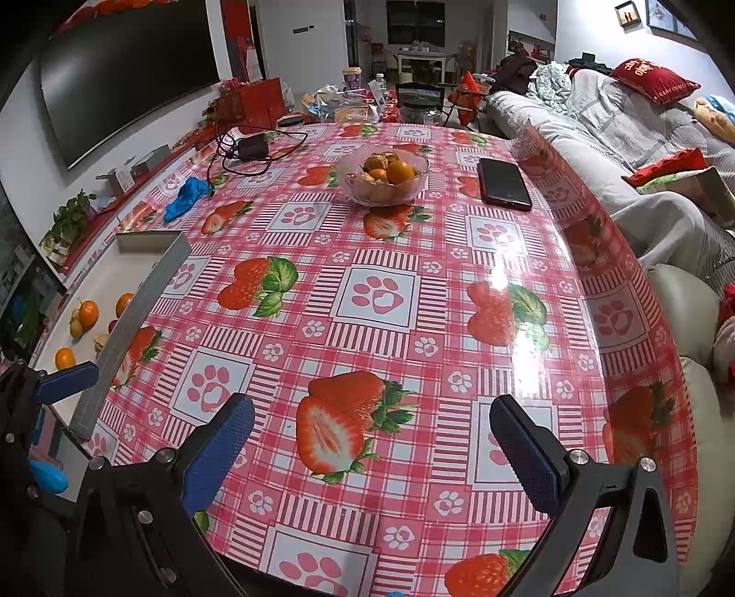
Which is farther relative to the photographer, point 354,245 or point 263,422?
point 354,245

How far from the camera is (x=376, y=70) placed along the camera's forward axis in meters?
3.502

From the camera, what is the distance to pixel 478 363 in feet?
0.708

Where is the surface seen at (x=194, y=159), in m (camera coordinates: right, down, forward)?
(-0.415, -0.363, 0.500)

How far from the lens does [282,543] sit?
13.7 cm

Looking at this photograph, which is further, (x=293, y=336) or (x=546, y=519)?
(x=293, y=336)

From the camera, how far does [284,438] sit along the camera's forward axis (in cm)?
18.5

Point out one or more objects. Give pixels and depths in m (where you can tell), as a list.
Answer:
- sofa [619,152]
- black phone [503,183]: 0.374 m

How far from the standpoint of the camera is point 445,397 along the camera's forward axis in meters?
0.200

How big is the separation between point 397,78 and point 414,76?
0.980ft

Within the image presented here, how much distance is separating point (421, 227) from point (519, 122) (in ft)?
5.706

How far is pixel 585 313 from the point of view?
0.233 metres

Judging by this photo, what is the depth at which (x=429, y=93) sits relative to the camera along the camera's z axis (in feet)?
2.592

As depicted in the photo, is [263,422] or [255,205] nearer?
[263,422]

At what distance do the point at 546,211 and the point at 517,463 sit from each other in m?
0.394

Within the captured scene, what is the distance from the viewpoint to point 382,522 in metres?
0.147

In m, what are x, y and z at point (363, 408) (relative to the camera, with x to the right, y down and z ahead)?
(-0.005, 0.069, 0.198)

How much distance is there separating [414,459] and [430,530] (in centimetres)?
5.3
